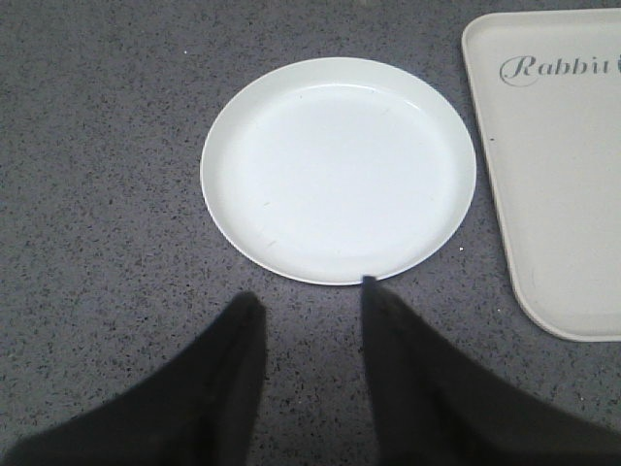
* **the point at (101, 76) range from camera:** 39.9 cm
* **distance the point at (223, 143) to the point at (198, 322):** 12.9 cm
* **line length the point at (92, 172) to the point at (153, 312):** 12.4 cm
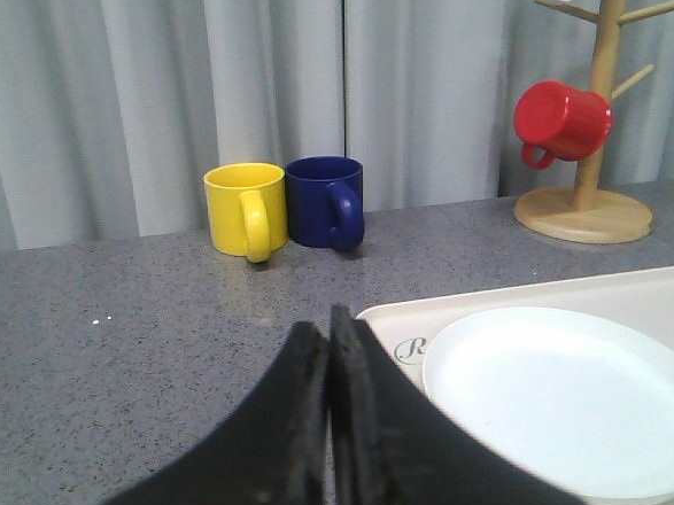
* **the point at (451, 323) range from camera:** 48.3 cm
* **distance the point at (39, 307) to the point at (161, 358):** 16.6 cm
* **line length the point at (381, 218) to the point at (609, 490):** 42.3 cm
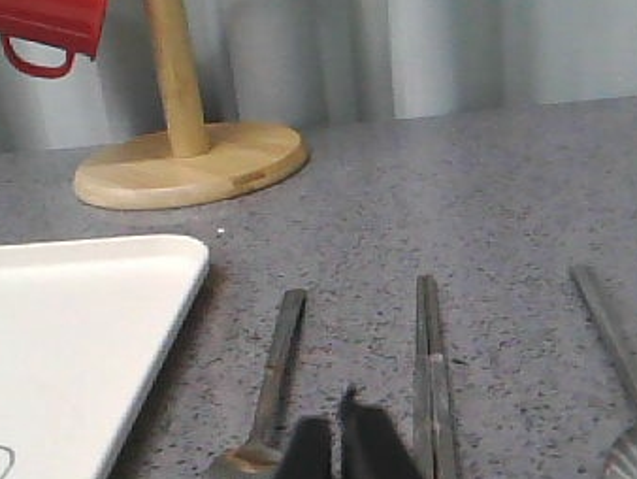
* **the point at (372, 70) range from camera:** 65.8 cm
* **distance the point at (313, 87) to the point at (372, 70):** 4.4 cm
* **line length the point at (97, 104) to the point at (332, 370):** 40.7 cm
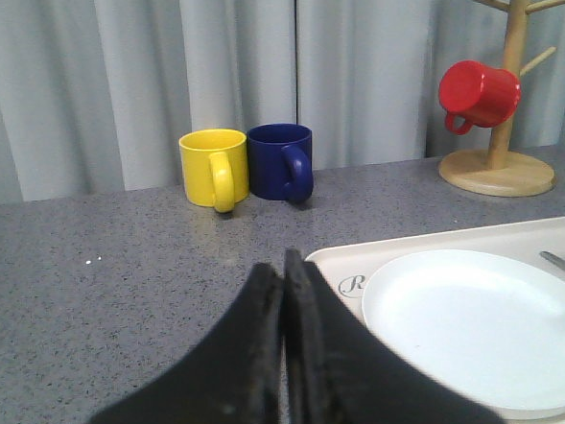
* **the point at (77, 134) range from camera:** 66.5 cm
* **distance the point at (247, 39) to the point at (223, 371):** 61.9 cm
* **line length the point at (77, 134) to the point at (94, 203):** 10.6 cm
